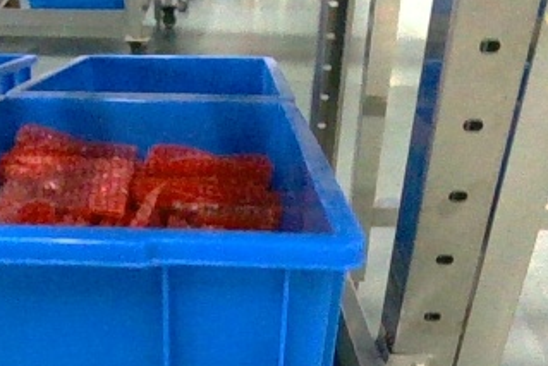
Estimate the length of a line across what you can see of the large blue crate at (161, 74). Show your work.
Real size ≈ 35.2 cm
Endpoints: (54, 71), (286, 79)
Apparent size = √((286 − 54)² + (79 − 71)²) = 232 px
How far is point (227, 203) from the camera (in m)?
0.718
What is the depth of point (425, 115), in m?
0.462
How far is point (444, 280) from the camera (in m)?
0.500
